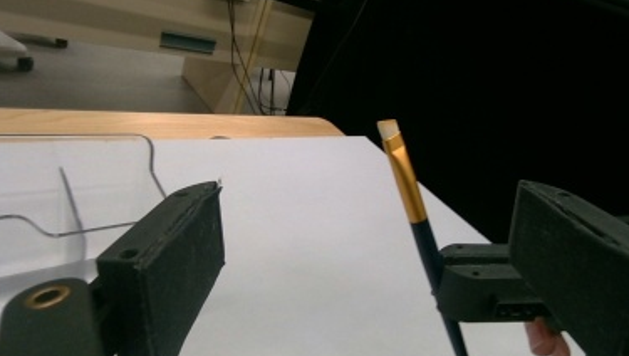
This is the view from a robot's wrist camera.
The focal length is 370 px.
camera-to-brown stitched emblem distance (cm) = brown stitched emblem not found
